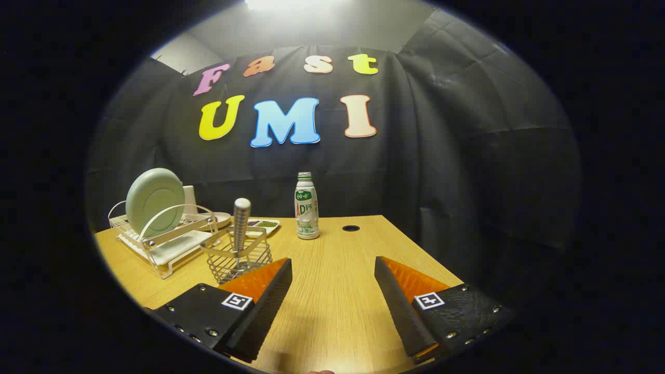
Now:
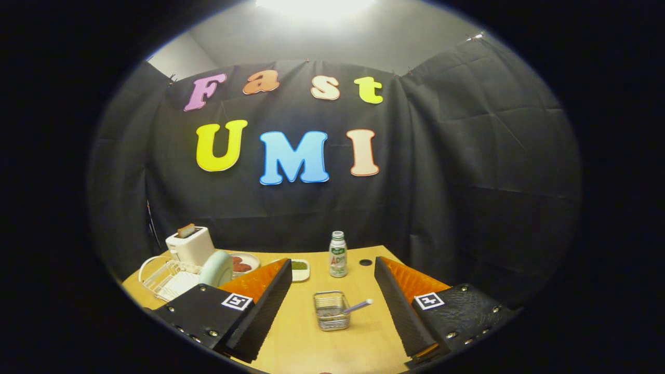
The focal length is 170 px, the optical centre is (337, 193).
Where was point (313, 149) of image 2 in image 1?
[304, 112]
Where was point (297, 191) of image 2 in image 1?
[288, 154]
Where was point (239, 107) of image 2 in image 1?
[239, 87]
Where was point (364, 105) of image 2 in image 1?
[359, 76]
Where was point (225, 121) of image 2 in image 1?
[226, 98]
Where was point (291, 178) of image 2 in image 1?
[280, 140]
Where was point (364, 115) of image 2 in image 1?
[359, 83]
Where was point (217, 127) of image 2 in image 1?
[219, 103]
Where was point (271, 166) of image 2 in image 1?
[262, 130]
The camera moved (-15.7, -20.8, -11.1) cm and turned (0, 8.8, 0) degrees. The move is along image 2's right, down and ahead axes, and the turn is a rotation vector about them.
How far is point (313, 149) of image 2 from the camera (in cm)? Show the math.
Match in image 1: (304, 112)
Lens distortion: too large to triangulate
Depth by eye ≈ 85.8 cm
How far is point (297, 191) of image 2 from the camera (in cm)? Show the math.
Match in image 1: (288, 154)
Lens distortion: too large to triangulate
Depth by eye ≈ 84.5 cm
